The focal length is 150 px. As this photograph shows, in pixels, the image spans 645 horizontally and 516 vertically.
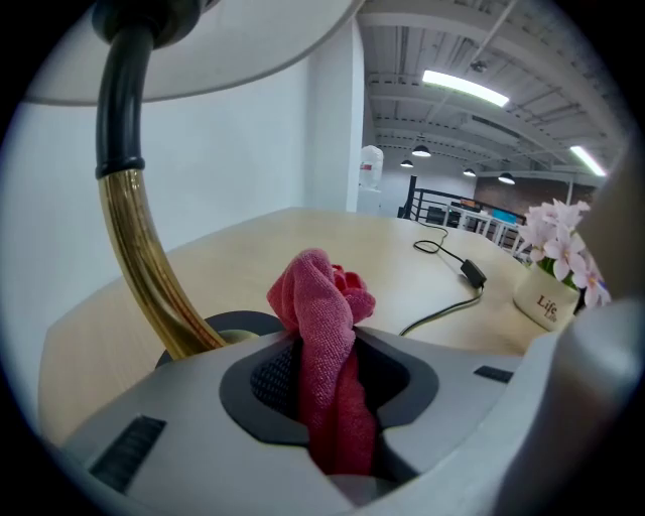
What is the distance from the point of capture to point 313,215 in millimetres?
653

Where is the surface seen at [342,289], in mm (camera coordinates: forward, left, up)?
(108, -13, -26)

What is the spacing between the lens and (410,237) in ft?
1.423

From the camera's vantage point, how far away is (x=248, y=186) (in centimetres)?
53.5

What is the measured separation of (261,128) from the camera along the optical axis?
499mm

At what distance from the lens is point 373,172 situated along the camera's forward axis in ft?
4.982

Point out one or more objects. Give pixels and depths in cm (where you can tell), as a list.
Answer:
- switch [474, 273]
- pink cloth [328, 323]: 8.6 cm

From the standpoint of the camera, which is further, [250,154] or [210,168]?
[250,154]

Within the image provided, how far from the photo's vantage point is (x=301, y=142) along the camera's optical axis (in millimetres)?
788

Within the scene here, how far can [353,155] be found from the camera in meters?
0.995

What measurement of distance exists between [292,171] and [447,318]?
0.897m

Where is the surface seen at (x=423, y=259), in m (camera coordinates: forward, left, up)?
(0.302, -0.220, -0.013)

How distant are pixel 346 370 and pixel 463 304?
21.8cm

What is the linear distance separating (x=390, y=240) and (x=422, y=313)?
0.266 metres

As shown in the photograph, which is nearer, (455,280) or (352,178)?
(455,280)

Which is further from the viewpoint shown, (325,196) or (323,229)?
(325,196)

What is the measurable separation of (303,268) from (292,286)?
15mm

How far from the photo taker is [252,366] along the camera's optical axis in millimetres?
54
